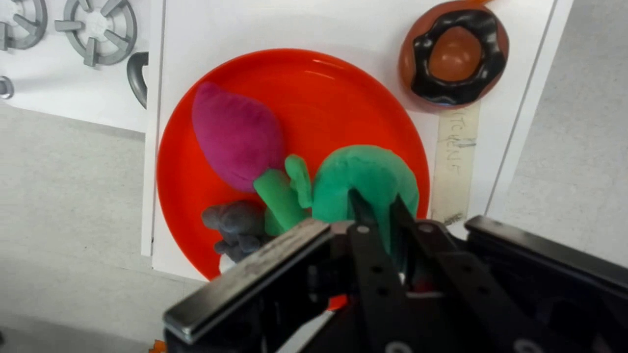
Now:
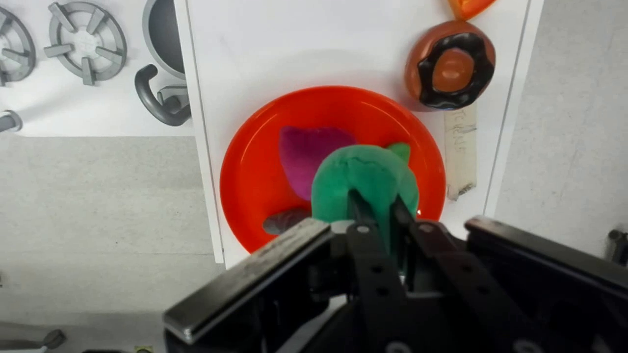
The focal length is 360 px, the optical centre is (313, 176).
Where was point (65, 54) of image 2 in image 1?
[74, 31]
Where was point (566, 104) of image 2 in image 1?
[578, 197]
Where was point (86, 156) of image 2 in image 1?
[80, 151]
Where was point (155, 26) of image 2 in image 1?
hidden
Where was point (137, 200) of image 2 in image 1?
[118, 206]
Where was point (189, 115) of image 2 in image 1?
hidden
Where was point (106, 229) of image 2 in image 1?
[78, 230]
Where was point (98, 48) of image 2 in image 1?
[107, 31]
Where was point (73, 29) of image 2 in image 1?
[88, 9]
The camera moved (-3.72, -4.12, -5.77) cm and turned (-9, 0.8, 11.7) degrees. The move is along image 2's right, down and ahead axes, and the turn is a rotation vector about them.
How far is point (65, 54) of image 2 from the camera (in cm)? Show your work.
Same point in image 1: (74, 31)
Lens distortion: small
Without the rotation = (74, 31) rotated by (9, -0.8, -11.7) degrees = (17, 17)
Parallax in x = 17 - 65 = -48 px
Pixels from centre = 17 - 313 = -296 px
Depth = (focal length × move right - pixels from centre × move ahead) / parallax = (360 × (-3.72) - (-296) × (-5.77)) / (-48) = (-1339.2 - 1707.92) / (-48) = -3047.12 / (-48) = 63.5 cm
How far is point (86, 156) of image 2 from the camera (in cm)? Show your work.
Same point in image 1: (80, 151)
Lens distortion: small
Without the rotation = (80, 151) rotated by (9, -0.8, -11.7) degrees = (64, 143)
Parallax in x = 64 - 86 = -22 px
Pixels from centre = 64 - 313 = -249 px
Depth = (focal length × move right - pixels from centre × move ahead) / parallax = (360 × (-3.72) - (-249) × (-5.77)) / (-22) = (-1339.2 - 1436.73) / (-22) = -2775.93 / (-22) = 126.2 cm
